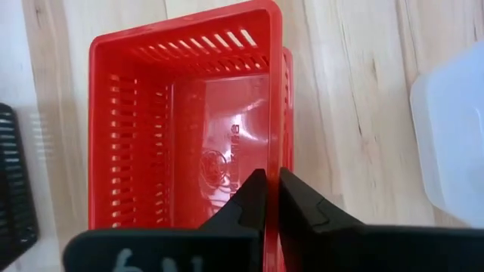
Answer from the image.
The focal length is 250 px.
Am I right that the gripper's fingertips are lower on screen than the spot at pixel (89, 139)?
yes

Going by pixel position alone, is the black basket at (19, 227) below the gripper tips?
yes

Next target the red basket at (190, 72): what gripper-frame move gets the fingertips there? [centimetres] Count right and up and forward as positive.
[-4.6, 3.8, 7.5]

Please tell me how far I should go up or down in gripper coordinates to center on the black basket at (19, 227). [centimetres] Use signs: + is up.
-8.7

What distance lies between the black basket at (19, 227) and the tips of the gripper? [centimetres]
22.8

